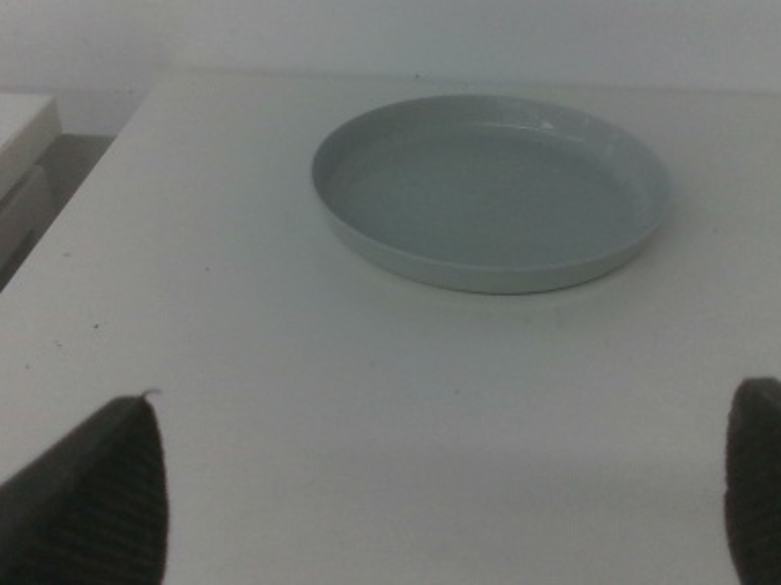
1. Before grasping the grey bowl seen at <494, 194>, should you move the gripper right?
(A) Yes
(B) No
(A) Yes
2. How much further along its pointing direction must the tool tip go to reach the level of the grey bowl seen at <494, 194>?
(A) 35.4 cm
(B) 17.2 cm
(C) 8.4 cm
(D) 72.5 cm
(A) 35.4 cm
